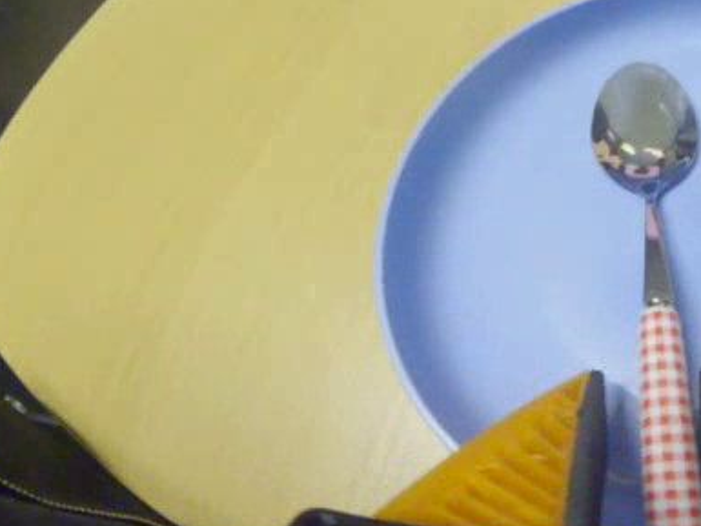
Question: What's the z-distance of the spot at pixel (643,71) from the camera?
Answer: That's 17.9 cm.

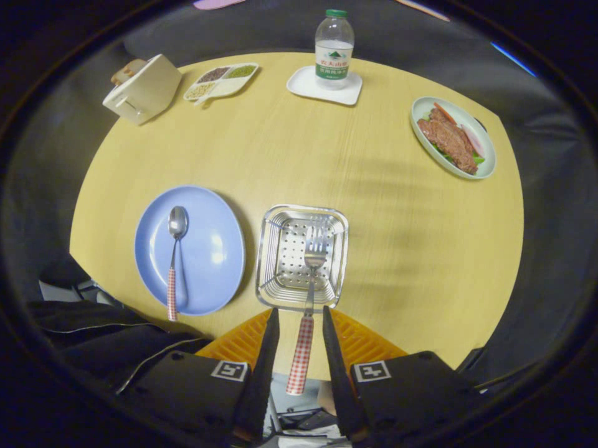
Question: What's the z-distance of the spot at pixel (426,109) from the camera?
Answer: That's 27.5 cm.

